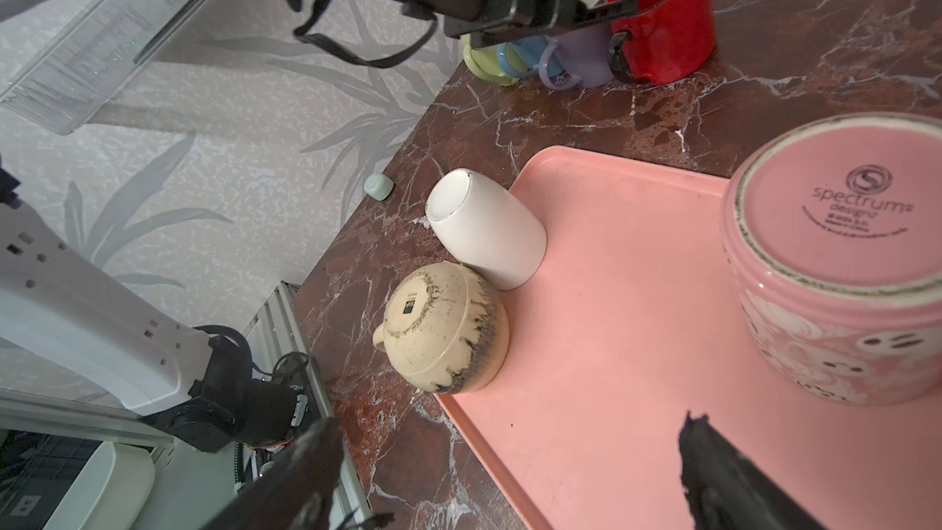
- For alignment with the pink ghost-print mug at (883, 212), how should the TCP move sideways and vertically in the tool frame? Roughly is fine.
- Right: 13 cm, then up: 3 cm
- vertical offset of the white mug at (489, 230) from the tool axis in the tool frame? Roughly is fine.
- Down: 6 cm
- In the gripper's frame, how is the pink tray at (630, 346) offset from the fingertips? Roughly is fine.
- Right: 9 cm, then down: 11 cm, then forward: 14 cm
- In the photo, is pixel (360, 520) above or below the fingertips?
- Below
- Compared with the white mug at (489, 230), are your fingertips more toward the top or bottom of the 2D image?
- Bottom
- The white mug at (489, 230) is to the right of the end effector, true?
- No
